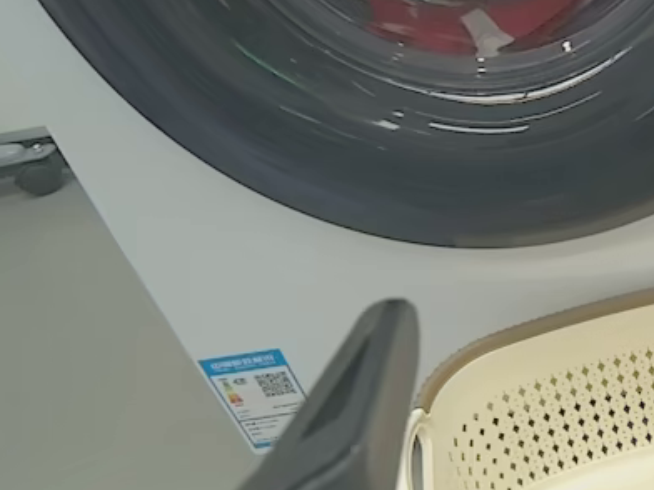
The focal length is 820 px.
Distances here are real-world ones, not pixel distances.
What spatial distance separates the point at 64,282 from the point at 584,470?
0.68m

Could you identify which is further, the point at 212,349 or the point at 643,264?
the point at 212,349

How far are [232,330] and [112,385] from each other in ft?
0.89

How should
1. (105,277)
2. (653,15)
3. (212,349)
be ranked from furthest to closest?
(105,277) → (212,349) → (653,15)

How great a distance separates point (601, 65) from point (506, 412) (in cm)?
24.7

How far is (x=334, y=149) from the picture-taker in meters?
0.49

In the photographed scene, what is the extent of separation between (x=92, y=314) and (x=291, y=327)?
41.8cm

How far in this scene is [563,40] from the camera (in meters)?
0.46

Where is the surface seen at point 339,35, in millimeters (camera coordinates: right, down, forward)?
(8, -125, 498)

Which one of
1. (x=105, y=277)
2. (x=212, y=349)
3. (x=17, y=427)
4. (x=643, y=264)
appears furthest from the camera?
(x=105, y=277)

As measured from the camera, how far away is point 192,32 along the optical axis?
0.48m

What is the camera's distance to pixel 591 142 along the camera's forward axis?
450 millimetres

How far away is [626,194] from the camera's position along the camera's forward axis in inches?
17.84

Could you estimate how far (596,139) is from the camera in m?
0.45

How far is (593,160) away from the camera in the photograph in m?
0.45

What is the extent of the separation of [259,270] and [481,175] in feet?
0.61

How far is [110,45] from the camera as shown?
485 millimetres

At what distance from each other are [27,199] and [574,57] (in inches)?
37.95

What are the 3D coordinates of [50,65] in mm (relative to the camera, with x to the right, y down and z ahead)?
(-154, -105, 527)

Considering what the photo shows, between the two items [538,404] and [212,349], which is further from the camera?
[212,349]

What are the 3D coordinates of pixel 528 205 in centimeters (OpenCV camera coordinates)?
(11.7, -2.4, 47.4)

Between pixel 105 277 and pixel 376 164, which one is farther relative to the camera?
pixel 105 277

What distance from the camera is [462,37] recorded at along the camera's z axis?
0.49 meters
